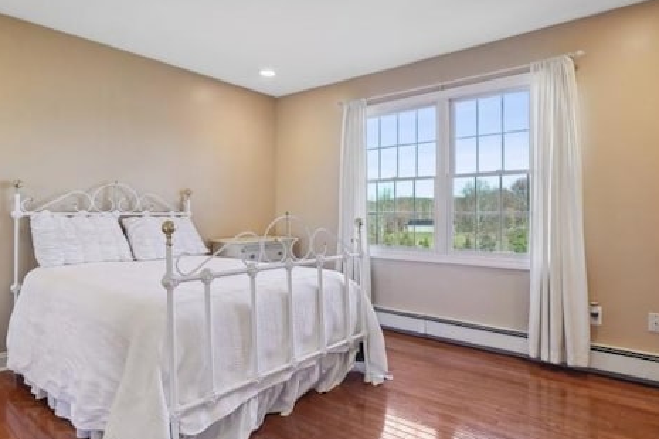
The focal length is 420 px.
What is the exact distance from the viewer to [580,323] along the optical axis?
276 centimetres

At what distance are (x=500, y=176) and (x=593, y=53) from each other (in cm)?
103

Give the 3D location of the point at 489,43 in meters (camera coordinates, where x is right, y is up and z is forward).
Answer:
(1.28, 1.40, 3.29)

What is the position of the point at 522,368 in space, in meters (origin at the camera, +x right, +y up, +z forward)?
(1.37, -1.05, 2.92)

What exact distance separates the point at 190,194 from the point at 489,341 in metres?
2.97

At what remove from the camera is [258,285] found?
2.31 metres

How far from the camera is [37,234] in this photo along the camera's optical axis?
117 inches

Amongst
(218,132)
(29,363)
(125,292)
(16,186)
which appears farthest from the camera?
(218,132)

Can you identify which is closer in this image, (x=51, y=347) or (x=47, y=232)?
(x=51, y=347)

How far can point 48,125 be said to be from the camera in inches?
127

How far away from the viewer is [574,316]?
2778mm

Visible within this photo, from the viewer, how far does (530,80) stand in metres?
3.06

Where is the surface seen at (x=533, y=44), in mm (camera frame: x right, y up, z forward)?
(1524, 1302, 3067)

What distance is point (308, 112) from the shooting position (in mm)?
4621

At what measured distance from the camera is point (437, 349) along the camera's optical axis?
133 inches

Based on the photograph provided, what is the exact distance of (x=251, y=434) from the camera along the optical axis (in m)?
2.11

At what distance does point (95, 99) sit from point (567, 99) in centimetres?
357

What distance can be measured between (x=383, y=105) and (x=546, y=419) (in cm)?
287

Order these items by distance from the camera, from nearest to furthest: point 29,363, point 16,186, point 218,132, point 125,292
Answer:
point 125,292 < point 29,363 < point 16,186 < point 218,132

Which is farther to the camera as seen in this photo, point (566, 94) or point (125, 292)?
point (566, 94)

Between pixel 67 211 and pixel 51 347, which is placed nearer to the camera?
pixel 51 347

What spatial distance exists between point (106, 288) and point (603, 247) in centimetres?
304

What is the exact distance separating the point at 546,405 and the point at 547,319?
0.71 meters
